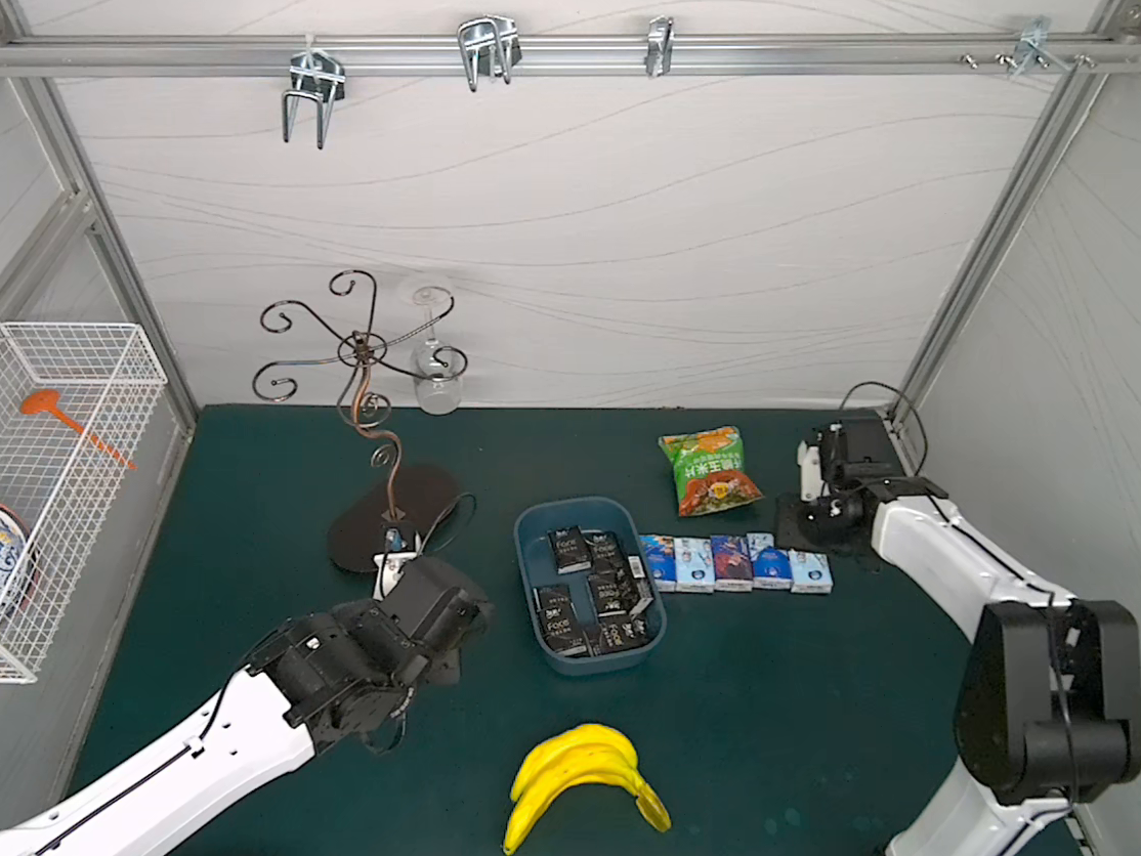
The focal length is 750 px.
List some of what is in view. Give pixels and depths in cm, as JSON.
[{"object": "yellow banana bunch", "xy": [590, 752], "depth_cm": 82.1}, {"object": "small metal hook", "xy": [657, 56], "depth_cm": 79.4}, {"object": "clear glass cup", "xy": [437, 391], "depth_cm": 101.4}, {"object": "metal scroll stand dark base", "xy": [412, 508], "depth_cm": 108.9}, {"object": "orange plastic spoon", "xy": [45, 399], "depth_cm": 79.7}, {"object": "green snack bag", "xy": [709, 468], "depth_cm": 110.3}]
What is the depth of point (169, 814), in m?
0.438
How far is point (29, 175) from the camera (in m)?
0.882
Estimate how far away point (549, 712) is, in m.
0.919
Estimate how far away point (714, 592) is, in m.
1.016
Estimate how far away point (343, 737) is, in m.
0.517
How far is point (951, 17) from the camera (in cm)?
82.9
